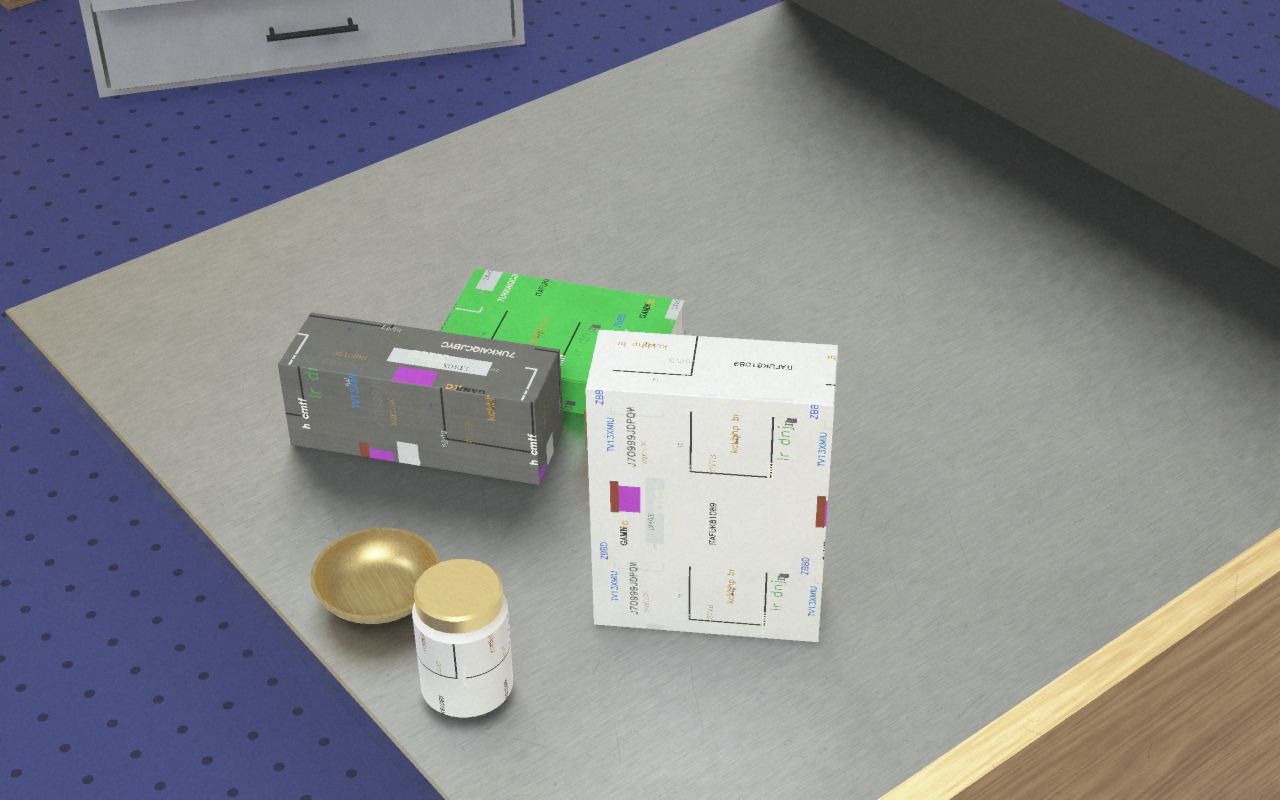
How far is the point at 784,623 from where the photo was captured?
4.400ft

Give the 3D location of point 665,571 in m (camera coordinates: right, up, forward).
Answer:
(0.017, -0.116, 1.324)

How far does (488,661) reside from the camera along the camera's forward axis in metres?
1.267

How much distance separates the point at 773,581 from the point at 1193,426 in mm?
414

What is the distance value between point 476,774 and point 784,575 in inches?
9.59

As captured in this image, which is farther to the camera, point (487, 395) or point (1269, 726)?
point (487, 395)

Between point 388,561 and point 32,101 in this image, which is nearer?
point 388,561

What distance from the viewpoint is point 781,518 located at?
1280mm

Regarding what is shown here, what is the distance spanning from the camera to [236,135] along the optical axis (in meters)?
3.109

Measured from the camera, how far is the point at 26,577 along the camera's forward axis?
233.0cm

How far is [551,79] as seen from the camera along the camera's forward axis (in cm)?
323.7

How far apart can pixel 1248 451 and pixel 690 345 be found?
50.3 centimetres

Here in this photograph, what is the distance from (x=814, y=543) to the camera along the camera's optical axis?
4.235 ft

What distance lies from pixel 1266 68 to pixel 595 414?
91.88 inches

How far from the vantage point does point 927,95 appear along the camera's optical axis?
192.4 cm

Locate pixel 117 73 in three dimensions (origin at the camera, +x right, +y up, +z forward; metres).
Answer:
(-0.851, 0.532, 3.174)

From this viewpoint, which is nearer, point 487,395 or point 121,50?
point 487,395
